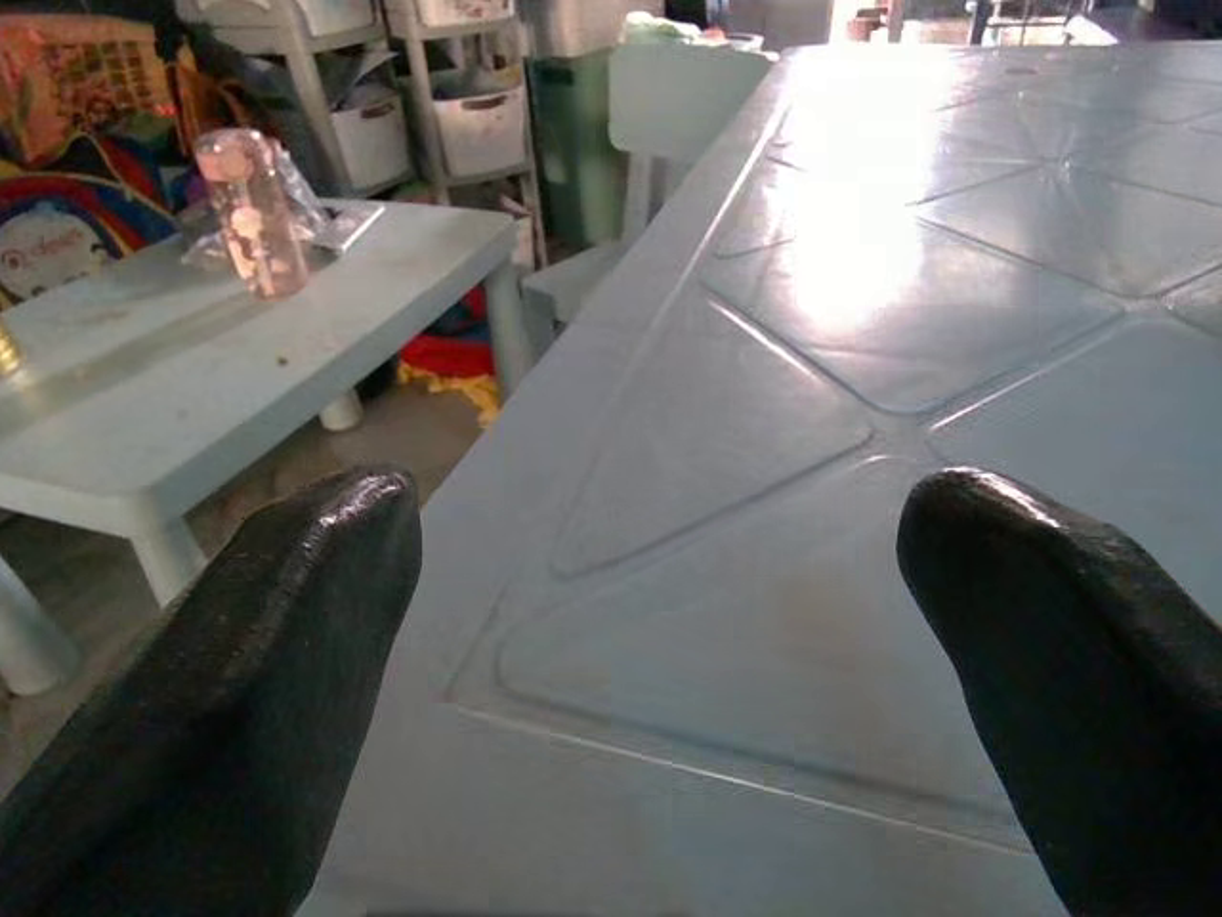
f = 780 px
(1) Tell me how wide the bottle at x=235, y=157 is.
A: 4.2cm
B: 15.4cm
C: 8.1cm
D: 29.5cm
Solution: C
